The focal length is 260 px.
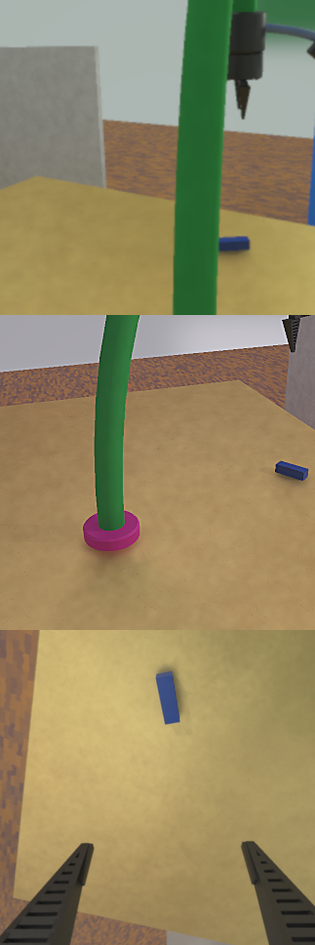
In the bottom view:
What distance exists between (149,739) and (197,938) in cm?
174.9

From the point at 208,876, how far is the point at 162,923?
0.871 feet

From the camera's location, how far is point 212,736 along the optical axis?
14.37 inches

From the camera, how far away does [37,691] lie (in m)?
0.34

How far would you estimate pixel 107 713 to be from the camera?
35.1 centimetres

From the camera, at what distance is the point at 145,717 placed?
1.154ft

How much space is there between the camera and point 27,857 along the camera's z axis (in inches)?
22.15

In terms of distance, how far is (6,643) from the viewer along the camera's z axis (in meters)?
1.06

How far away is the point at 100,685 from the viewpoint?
32.8 centimetres

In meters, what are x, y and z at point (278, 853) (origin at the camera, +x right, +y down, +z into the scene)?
(0.244, 0.133, 0.520)

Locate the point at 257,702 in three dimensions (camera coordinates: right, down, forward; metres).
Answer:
(0.130, -0.110, 0.332)

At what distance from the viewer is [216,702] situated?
0.34 m

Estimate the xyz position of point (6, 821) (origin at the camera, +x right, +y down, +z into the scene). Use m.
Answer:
(-0.995, 0.226, 1.726)

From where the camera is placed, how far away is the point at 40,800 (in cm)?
45.7
